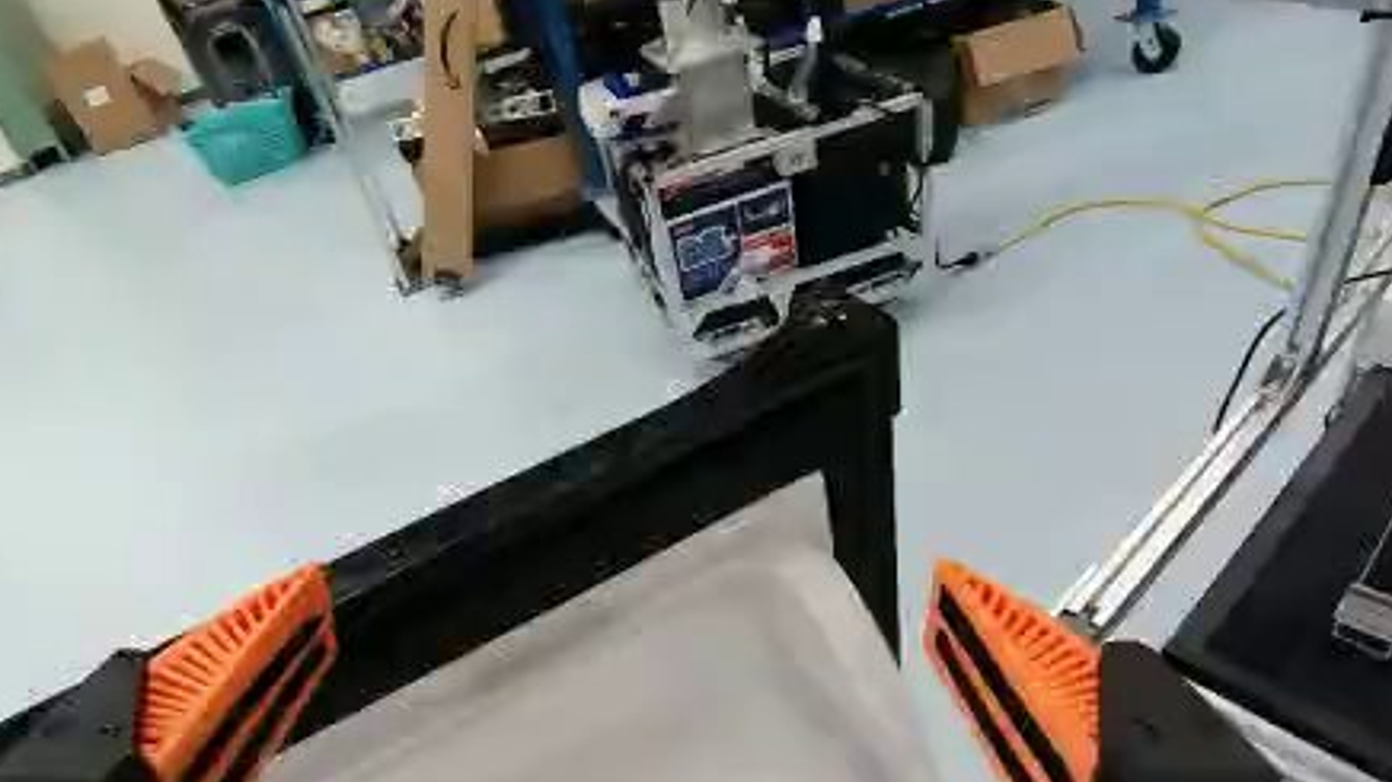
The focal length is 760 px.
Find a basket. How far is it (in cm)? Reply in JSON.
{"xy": [241, 142], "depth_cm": 376.9}
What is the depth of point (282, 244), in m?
2.99
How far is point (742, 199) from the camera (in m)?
1.44
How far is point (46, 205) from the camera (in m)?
4.61
